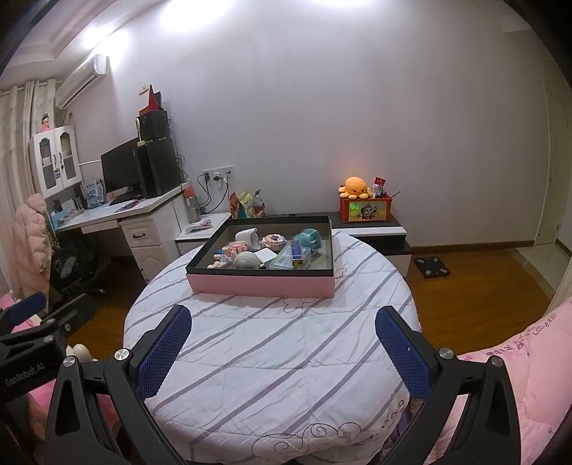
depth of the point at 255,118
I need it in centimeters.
Looks like 127.4 centimeters.
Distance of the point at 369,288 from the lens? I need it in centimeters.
Around 37.1 centimeters.
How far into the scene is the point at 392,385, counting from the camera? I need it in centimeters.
Close to 20.7 centimeters.
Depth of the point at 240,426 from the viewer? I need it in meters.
About 0.184 meters from the camera.
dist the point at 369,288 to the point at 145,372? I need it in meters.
Estimated: 0.374 meters.
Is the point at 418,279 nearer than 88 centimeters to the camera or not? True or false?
False
